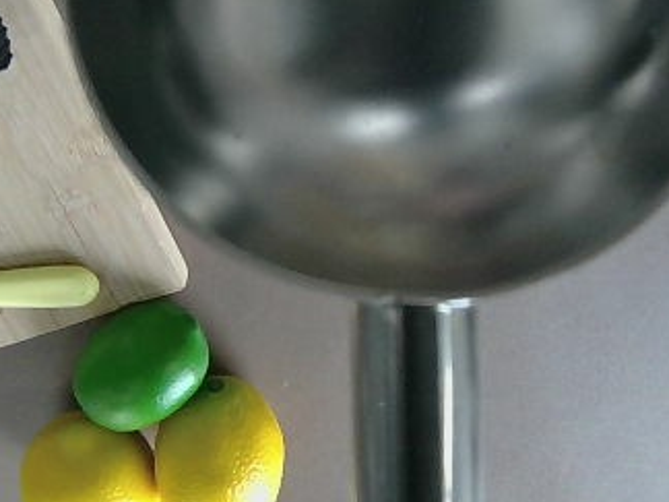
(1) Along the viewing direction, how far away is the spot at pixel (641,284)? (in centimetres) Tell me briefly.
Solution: The spot at pixel (641,284) appears at a camera distance of 49.0 centimetres.
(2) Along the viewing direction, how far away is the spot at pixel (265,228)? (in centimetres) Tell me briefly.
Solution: The spot at pixel (265,228) appears at a camera distance of 12.6 centimetres.
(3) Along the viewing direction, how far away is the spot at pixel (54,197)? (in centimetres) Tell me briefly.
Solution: The spot at pixel (54,197) appears at a camera distance of 41.4 centimetres.
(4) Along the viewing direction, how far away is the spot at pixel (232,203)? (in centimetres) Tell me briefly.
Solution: The spot at pixel (232,203) appears at a camera distance of 12.8 centimetres.
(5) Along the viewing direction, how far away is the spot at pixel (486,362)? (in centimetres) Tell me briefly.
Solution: The spot at pixel (486,362) appears at a camera distance of 51.4 centimetres.
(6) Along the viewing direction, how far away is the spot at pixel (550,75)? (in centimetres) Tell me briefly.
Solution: The spot at pixel (550,75) appears at a camera distance of 12.8 centimetres.
